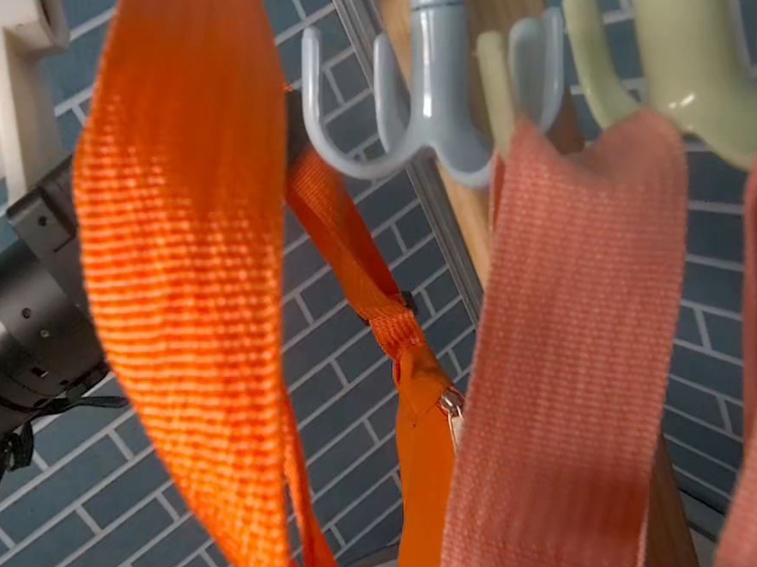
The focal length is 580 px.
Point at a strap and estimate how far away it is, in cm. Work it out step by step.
Pixel: (546, 511)
Edge pixels: (464, 432), (652, 456)
Apparent size = sqrt((652 - 464)^2 + (456 - 432)^2) = 190 px
Physical size: about 3.7 cm
Depth = focal length * physical size / apparent size = 580 * 3.7 / 190 = 11.3 cm
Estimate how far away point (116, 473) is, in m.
0.553
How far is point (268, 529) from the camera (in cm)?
6.5
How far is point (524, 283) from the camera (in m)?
0.113
